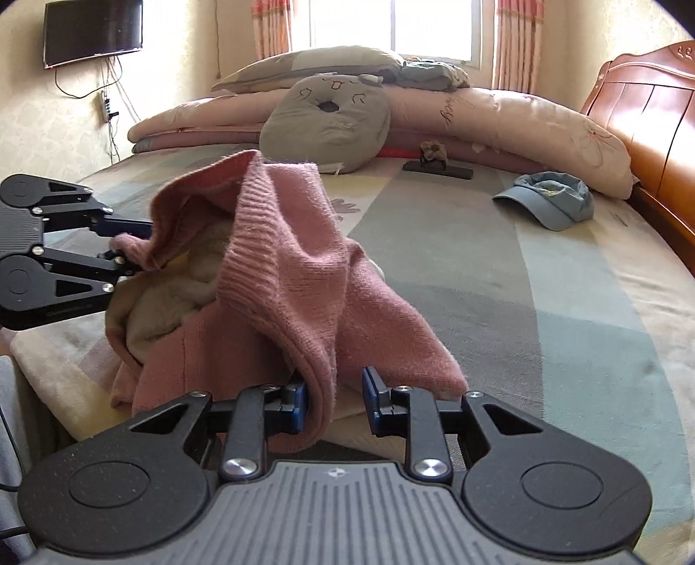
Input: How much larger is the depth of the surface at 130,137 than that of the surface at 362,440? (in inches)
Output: 37 in, approximately.
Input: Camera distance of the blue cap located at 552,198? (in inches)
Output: 19 in.
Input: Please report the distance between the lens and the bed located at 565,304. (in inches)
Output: I'd say 12 in.
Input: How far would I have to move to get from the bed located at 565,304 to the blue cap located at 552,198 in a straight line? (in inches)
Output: Around 12 in, point to point.
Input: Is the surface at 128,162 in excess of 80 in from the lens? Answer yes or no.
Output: no
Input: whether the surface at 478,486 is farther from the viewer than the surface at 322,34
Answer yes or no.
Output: no
